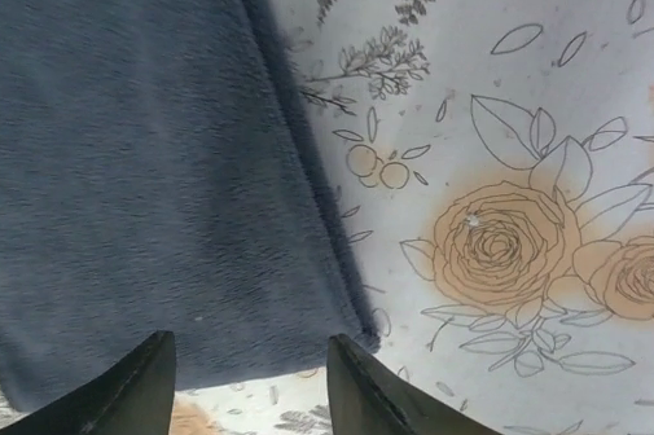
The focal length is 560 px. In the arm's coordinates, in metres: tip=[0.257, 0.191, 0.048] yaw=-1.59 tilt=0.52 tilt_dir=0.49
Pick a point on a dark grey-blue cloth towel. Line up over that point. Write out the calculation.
Dark grey-blue cloth towel: at (70, 88)
Where the gripper would land: (284, 277)
Offset right in the image ≈ -0.071 m
Offset up in the image ≈ 0.058 m
Image right, in the arm's axes = (cos(yaw), sin(yaw)) = (cos(-1.59), sin(-1.59)) = (-0.019, -1.000)
Image up, in the arm's axes = (-sin(yaw), cos(yaw)) = (1.000, -0.019)
Move = offset right × image right + offset up × image up = -0.071 × (-0.019, -1.000) + 0.058 × (1.000, -0.019) = (0.059, 0.070) m
Target = tip + move = (0.257, 0.191) + (0.059, 0.070) = (0.316, 0.261) m
Length of the move = √(0.059² + 0.070²) = 0.092 m
Lined up before the move (within 0.02 m)? 0.092 ≥ 0.02, so no
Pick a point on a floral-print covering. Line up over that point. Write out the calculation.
Floral-print covering: at (551, 101)
Where the gripper would land: (284, 277)
Offset right in the image ≈ 0.070 m
Offset up in the image ≈ 0.058 m
Image right, in the arm's axes = (cos(yaw), sin(yaw)) = (cos(-1.59), sin(-1.59)) = (-0.019, -1.000)
Image up, in the arm's axes = (-sin(yaw), cos(yaw)) = (1.000, -0.019)
Move = offset right × image right + offset up × image up = 0.070 × (-0.019, -1.000) + 0.058 × (1.000, -0.019) = (0.057, -0.071) m
Target = tip + move = (0.257, 0.191) + (0.057, -0.071) = (0.314, 0.120) m
Length of the move = √(0.057² + (-0.071)²) = 0.091 m
Lined up before the move (within 0.02 m)? 0.091 ≥ 0.02, so no
